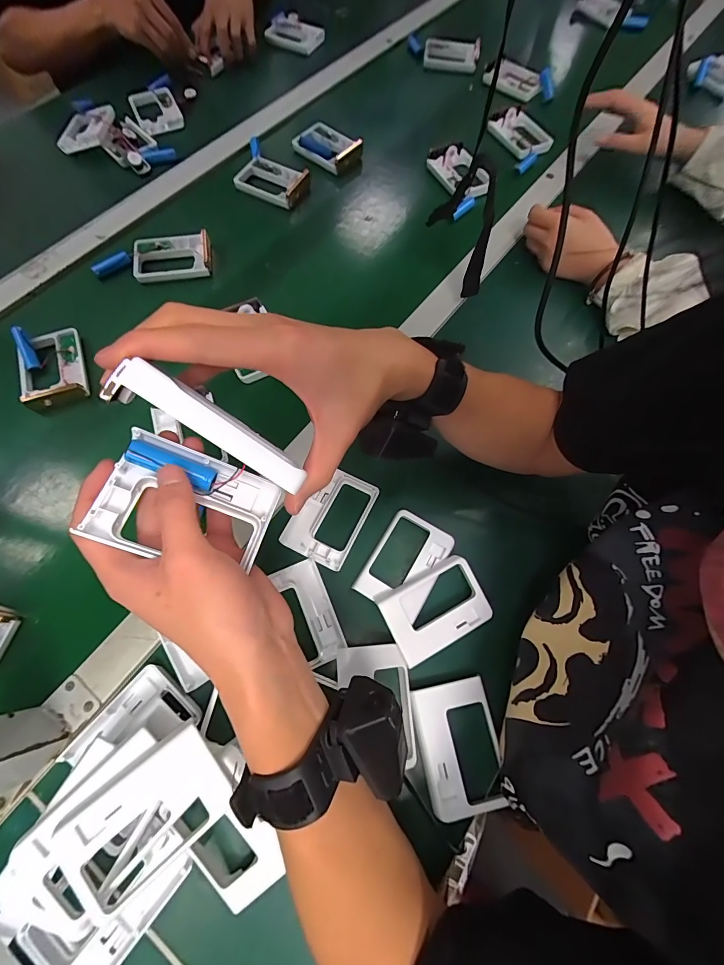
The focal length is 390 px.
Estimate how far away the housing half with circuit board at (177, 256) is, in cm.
51.6
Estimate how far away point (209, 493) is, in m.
0.220
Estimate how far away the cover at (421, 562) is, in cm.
37.3
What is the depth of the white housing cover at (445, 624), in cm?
35.2
